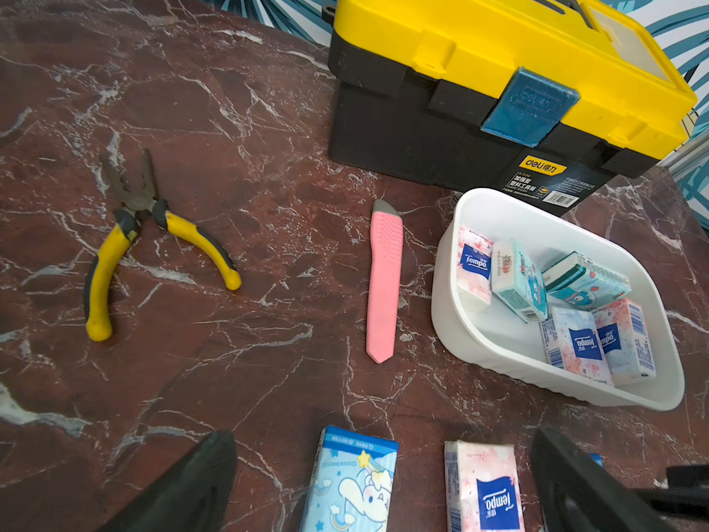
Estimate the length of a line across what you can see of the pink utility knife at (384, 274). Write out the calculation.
Real span ≈ 15.4 cm
Edges: (381, 362), (388, 203)
Apparent span = √((388 − 381)² + (362 − 203)²) = 159 px
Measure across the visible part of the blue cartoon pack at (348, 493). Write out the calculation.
Real span ≈ 5.2 cm
Edges: (310, 484), (390, 503)
Apparent span = √((390 − 310)² + (503 − 484)²) = 82 px
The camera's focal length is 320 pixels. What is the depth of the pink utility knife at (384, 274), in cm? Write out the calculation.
Distance from the camera = focal length × real span / apparent span = 320 × 15.4 / 159 = 31.0 cm
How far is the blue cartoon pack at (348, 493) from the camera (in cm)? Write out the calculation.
Distance from the camera = focal length × real span / apparent span = 320 × 5.2 / 82 = 20.3 cm
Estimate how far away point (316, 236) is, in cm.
30.7
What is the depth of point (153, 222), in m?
0.262
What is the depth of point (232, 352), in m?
0.238
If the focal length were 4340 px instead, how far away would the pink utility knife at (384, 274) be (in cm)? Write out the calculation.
Distance from the camera = focal length × real span / apparent span = 4340 × 15.4 / 159 = 420.4 cm
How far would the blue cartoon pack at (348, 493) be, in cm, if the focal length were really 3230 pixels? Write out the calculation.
Distance from the camera = focal length × real span / apparent span = 3230 × 5.2 / 82 = 204.8 cm
